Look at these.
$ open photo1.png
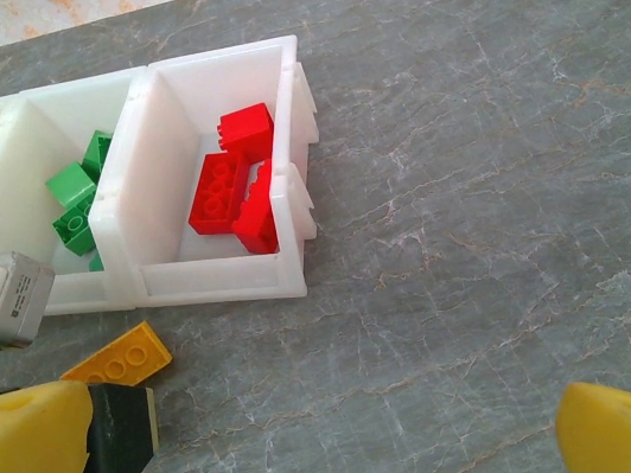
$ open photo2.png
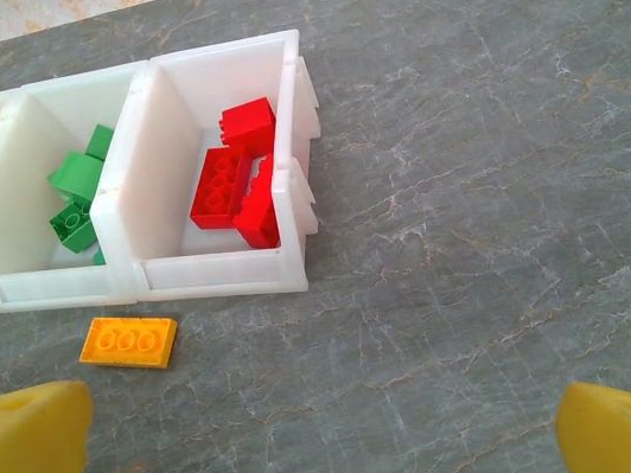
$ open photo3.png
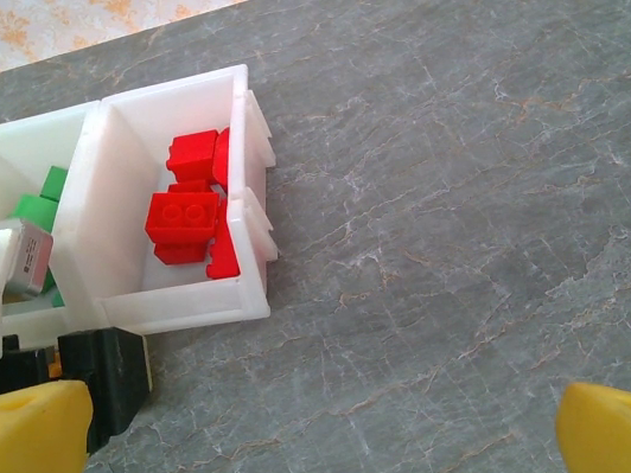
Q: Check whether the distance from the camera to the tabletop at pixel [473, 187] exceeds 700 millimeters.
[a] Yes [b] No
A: [b] No
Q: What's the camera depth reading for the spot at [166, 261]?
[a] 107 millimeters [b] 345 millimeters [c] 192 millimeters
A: [b] 345 millimeters
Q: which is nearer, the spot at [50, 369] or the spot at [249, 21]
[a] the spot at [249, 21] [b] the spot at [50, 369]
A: [b] the spot at [50, 369]
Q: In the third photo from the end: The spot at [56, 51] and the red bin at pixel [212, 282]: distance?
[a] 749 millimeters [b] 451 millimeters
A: [b] 451 millimeters
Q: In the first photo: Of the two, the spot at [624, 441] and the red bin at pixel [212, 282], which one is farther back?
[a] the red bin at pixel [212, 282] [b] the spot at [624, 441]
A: [a] the red bin at pixel [212, 282]
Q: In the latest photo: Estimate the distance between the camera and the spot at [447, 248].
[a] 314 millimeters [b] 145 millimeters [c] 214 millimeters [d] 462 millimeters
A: [a] 314 millimeters
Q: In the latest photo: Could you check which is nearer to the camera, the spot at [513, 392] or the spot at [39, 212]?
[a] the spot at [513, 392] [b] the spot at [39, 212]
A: [a] the spot at [513, 392]
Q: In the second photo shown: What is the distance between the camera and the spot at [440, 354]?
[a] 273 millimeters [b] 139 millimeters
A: [a] 273 millimeters
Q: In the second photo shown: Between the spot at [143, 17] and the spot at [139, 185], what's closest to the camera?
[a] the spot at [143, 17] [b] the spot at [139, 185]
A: [b] the spot at [139, 185]
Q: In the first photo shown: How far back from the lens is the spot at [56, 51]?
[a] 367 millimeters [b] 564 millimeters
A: [b] 564 millimeters
